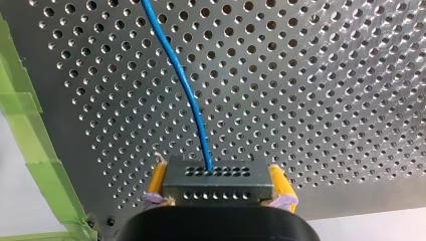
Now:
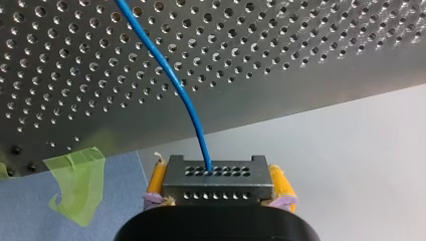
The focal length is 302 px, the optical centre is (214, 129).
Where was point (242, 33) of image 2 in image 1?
[316, 156]
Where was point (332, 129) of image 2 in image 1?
[376, 230]
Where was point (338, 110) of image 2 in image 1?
[383, 217]
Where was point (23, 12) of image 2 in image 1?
[156, 129]
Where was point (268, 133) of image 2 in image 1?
[321, 228]
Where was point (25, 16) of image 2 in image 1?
[156, 132]
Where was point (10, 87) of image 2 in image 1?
[125, 177]
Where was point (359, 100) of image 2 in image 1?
[402, 211]
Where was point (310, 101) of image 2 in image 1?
[362, 208]
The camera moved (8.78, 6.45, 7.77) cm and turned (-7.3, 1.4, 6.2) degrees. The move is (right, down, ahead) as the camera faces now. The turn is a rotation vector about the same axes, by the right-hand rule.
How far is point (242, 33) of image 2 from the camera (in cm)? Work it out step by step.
In image 1: (316, 156)
Lens distortion: small
With the camera's turn undone = (316, 156) rotated by (7.3, -1.4, -6.2) degrees = (308, 107)
Shift in y = 107 − 33 = 74 px
Pixels from centre = 107 − 129 = -22 px
Depth = (focal length × move down − pixels from centre × move ahead) / shift = (302 × 6.45 − (-22) × 7.77) / 74 = (1947.9 − (-170.94)) / 74 = 2118.84 / 74 = 28.6 cm
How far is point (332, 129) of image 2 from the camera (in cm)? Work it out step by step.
In image 1: (376, 230)
Lens distortion: small
With the camera's turn undone = (376, 230) rotated by (7.3, -1.4, -6.2) degrees = (369, 171)
Shift in y = 171 − 129 = 42 px
Pixels from centre = 171 − 129 = 42 px
Depth = (focal length × move down − pixels from centre × move ahead) / shift = (302 × 6.45 − 42 × 7.77) / 42 = (1947.9 − 326.34) / 42 = 1621.56 / 42 = 38.6 cm
